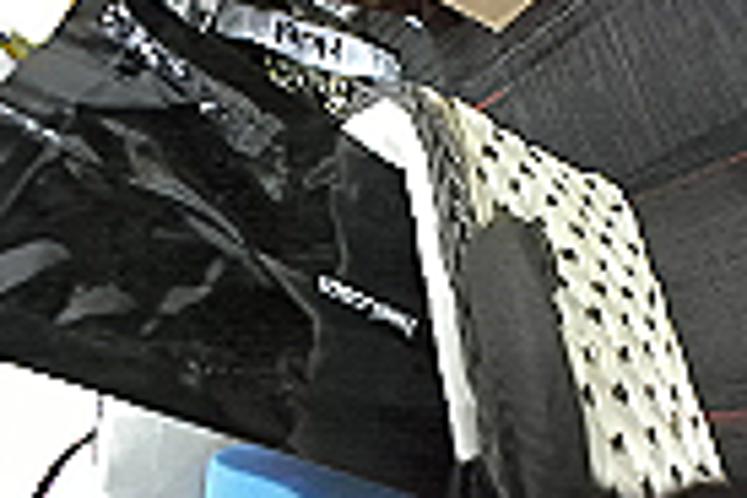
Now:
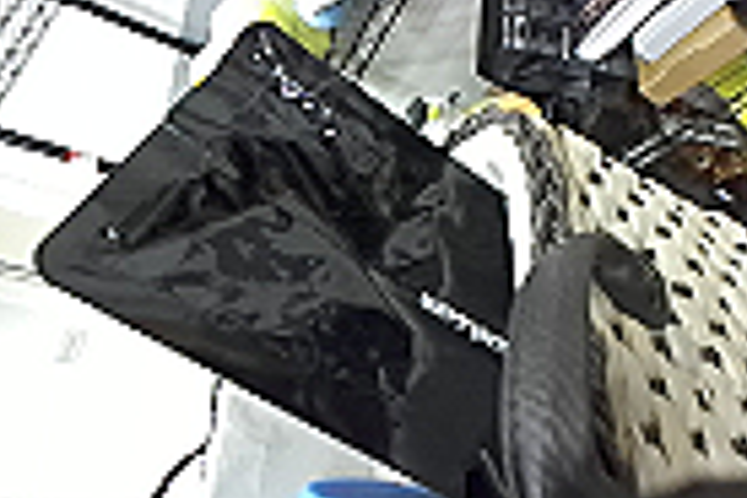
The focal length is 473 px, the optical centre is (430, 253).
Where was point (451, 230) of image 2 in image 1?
moved
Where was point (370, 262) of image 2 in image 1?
moved
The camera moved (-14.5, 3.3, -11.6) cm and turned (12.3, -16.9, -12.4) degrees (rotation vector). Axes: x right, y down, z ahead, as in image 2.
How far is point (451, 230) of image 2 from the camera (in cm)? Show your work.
Same point in image 1: it moved, so can't triangulate
Depth by eye ≈ 23.4 cm
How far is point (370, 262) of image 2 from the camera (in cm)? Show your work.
Same point in image 1: it moved, so can't triangulate
Depth by eye ≈ 21.1 cm
